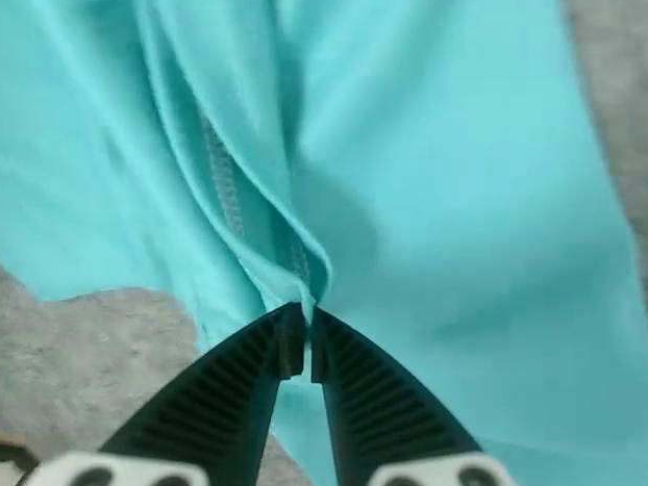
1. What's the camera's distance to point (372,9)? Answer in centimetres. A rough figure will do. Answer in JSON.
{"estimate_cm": 12}
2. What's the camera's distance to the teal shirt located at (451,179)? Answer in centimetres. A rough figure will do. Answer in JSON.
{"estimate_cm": 14}
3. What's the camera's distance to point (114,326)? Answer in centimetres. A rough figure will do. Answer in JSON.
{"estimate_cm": 18}
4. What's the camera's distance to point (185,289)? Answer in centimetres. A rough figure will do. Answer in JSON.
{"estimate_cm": 16}
